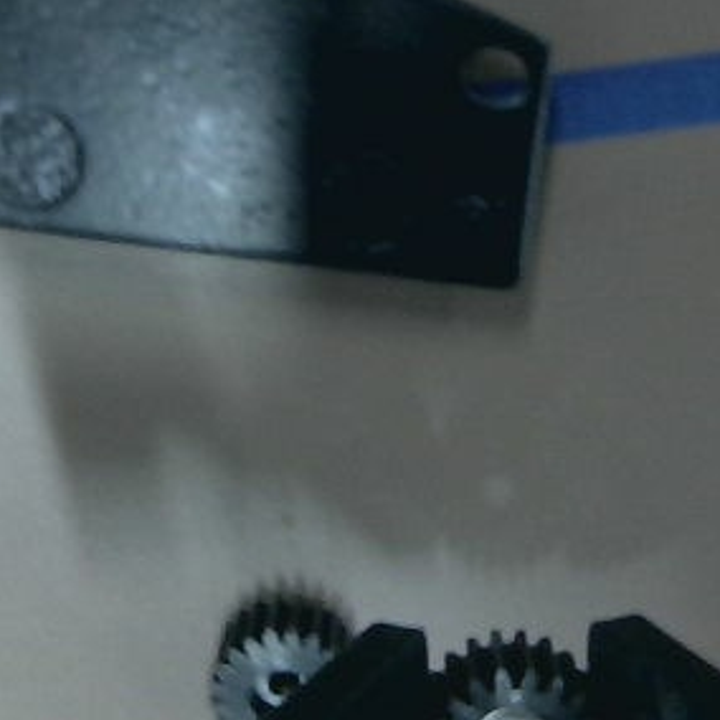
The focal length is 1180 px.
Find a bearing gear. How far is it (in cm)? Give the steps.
Location: (282, 640)
Opposite edges: (214, 699), (321, 602)
Size in pixels = sqrt((321 - 214)**2 + (699 - 602)**2) = 144 px
Real size ~ 2.1 cm
Distance from the camera = focal length * real size / size in pixels = 1180 * 2.1 / 144 = 17.2 cm
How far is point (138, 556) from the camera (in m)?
0.177
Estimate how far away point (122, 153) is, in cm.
15.5
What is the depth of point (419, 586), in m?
0.180
